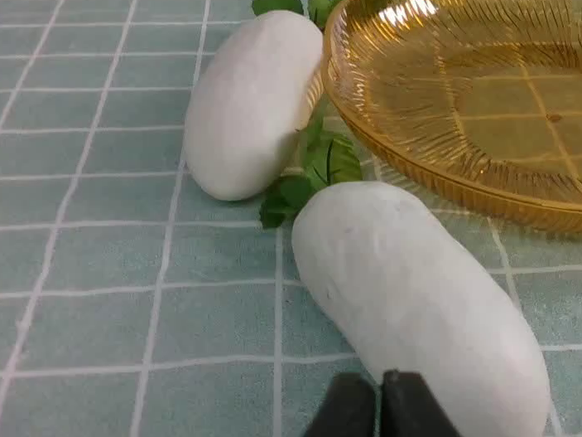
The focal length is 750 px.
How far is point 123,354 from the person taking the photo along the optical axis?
0.28 metres

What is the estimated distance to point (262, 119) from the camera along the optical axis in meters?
0.33

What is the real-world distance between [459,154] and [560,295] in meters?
0.10

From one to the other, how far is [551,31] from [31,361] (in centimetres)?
34.2

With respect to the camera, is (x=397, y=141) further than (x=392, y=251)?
Yes

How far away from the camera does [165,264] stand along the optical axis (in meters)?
0.32

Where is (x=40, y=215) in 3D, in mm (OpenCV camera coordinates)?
(-111, -1, 347)

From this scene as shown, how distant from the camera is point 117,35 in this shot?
1.568 feet

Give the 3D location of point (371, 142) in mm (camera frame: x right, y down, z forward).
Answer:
(35, -33, 325)

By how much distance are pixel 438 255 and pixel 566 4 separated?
10.68 inches

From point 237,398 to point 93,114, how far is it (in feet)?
0.67

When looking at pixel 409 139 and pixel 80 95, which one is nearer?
pixel 409 139

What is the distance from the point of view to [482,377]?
214mm

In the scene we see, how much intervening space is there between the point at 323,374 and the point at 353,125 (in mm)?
114

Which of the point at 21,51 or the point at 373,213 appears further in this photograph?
the point at 21,51

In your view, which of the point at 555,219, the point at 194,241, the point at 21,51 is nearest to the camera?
the point at 555,219

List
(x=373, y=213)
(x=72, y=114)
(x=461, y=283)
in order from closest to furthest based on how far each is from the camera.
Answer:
(x=461, y=283)
(x=373, y=213)
(x=72, y=114)

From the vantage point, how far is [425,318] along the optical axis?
225 millimetres

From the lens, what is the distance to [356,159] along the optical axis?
1.113ft

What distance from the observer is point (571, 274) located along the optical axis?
30.0 cm

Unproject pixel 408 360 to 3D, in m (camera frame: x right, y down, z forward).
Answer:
(0.036, 0.043, 0.224)

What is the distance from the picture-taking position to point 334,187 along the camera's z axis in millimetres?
277

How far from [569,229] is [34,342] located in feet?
0.70
